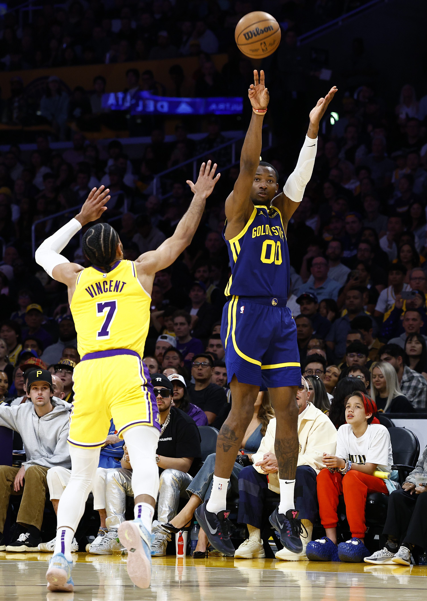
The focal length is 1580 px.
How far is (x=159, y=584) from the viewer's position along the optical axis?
31.1ft

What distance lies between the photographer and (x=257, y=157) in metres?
10.2

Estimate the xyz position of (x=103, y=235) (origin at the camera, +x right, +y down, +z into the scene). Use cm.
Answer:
(-68, -41, 980)

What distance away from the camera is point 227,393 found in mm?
17578

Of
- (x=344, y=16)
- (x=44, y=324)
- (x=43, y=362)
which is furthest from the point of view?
(x=344, y=16)

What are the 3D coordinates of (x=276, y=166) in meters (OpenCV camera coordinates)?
(1.09, -2.31, 27.23)

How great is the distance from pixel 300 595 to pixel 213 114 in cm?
2395

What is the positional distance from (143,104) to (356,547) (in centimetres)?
2096

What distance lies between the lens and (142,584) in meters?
8.15

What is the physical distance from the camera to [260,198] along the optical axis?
11016mm

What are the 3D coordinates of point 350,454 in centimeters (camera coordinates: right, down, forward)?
(123, 138, 1416)

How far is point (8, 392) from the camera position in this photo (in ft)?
67.7

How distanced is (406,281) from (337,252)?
1725mm

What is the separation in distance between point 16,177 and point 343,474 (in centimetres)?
1961

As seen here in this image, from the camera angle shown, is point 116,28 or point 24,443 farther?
point 116,28

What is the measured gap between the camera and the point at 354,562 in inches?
508

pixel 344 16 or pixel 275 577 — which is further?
pixel 344 16

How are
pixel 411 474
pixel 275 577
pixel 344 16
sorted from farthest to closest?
pixel 344 16 → pixel 411 474 → pixel 275 577

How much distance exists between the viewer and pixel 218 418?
17.2m

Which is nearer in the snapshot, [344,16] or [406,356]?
[406,356]

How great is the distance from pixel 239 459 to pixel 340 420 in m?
1.04

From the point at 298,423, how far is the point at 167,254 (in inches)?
158

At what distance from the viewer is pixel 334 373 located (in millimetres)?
16891
